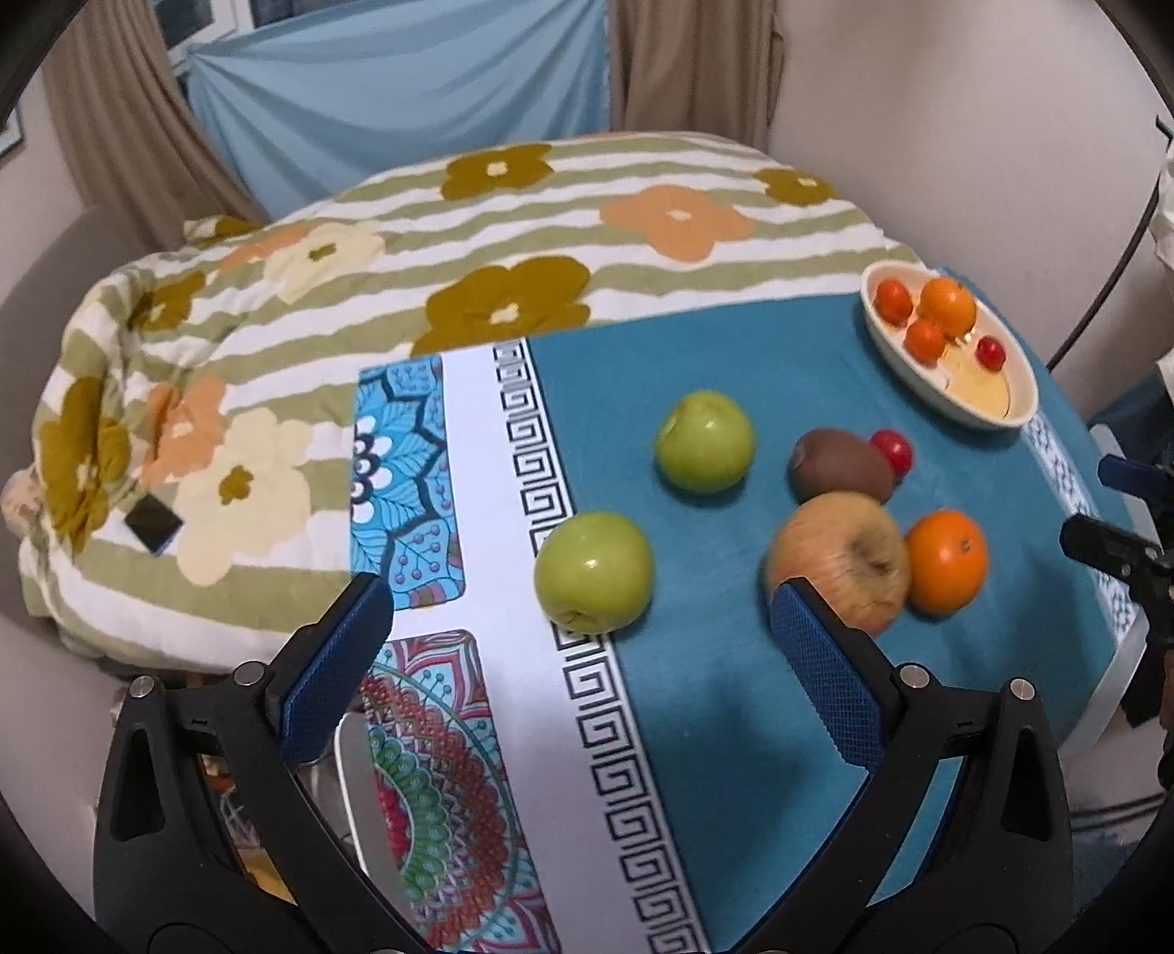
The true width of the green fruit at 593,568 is 4.9cm.
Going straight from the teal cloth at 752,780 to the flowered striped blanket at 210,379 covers 90.4cm.
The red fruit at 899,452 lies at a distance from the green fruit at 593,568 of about 19.7cm.
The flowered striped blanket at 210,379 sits 59.3cm from the camera.
